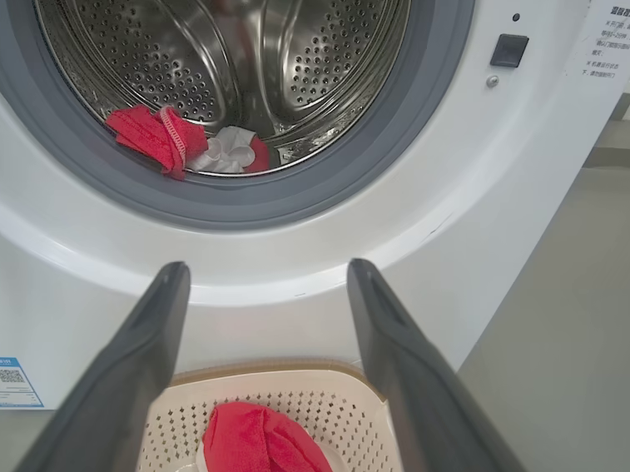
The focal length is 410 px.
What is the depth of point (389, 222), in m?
0.381
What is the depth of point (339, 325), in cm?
44.5
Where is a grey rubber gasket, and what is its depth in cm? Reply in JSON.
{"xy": [205, 201], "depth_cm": 36.7}
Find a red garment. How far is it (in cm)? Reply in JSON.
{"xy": [269, 468], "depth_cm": 42.9}
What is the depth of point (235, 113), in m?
0.414
